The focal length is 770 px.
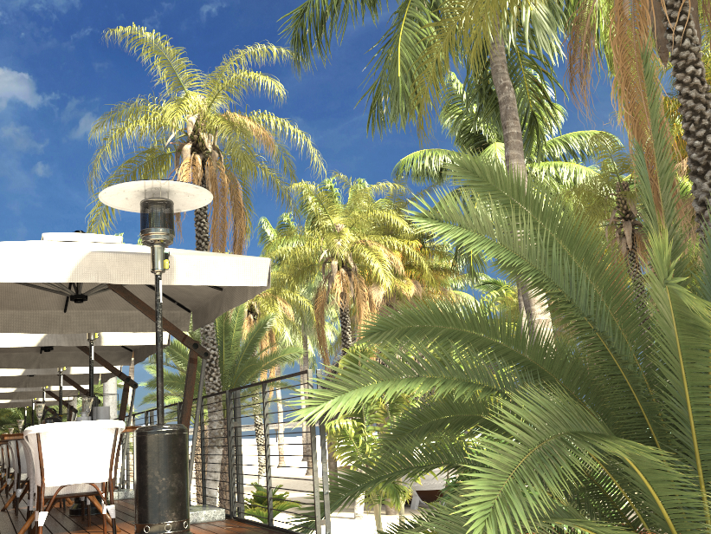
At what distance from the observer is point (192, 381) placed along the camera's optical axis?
248 inches

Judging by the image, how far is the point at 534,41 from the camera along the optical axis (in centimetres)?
1464

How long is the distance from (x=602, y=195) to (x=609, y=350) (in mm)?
16370

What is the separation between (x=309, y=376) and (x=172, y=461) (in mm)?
921

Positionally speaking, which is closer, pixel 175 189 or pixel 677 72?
pixel 175 189

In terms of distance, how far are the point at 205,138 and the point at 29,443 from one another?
16.0 m

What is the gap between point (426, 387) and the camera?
4577mm

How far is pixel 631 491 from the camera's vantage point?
16.1ft

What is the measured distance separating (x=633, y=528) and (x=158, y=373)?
3313 mm

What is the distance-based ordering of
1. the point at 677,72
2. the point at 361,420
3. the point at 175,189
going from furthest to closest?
1. the point at 361,420
2. the point at 677,72
3. the point at 175,189

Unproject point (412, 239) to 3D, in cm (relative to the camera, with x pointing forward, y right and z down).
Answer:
(3072, 228, -109)

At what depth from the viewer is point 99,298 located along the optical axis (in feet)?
23.2

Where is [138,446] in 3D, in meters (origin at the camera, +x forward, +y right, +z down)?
(4.41, -1.25, 1.03)

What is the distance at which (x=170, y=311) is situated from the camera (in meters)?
7.57

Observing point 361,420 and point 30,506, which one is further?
point 361,420

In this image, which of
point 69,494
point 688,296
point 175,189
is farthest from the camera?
point 69,494

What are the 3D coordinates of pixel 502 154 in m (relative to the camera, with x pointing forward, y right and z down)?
(26.64, 5.10, -3.89)

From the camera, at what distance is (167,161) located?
21.4m

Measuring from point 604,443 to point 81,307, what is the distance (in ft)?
17.1

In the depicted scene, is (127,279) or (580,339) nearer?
(127,279)

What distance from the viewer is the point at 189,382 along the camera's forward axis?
20.6ft

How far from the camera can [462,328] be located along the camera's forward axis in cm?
579

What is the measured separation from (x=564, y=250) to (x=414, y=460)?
1785 mm
